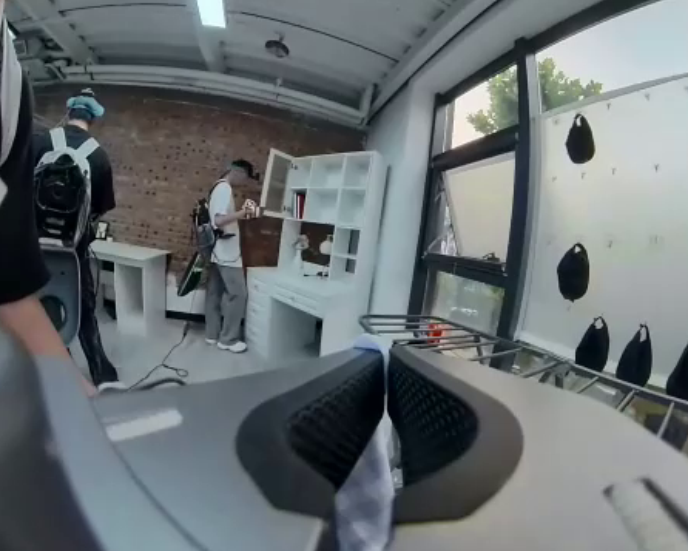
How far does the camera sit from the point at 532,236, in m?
0.94 m.
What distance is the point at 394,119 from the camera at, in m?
1.90 m.
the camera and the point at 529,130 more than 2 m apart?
No.
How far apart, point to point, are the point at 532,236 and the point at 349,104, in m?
2.59 m.
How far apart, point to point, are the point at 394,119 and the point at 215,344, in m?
2.75 m.
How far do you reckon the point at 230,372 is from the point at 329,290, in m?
1.04 m.
